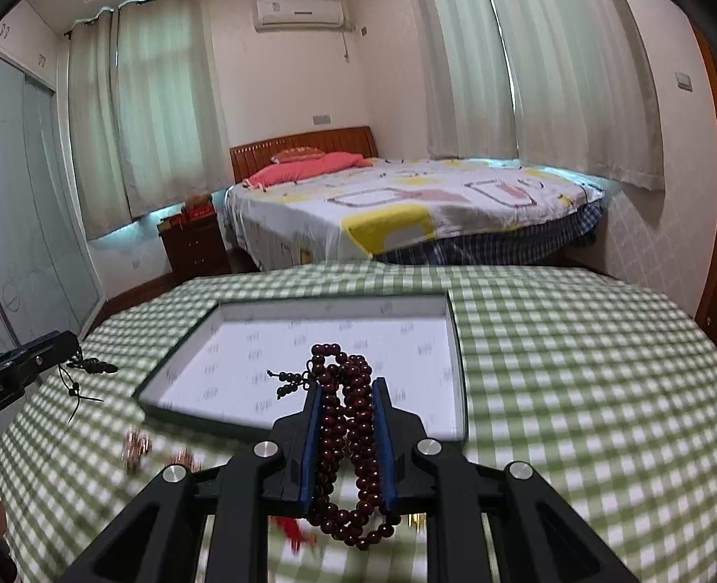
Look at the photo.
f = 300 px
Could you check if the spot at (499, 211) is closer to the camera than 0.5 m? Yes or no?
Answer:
no
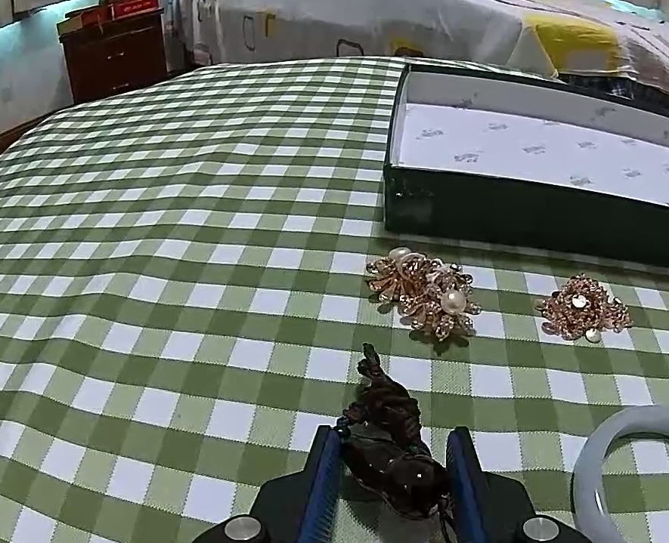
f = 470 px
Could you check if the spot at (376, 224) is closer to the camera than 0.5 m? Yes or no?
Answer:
yes
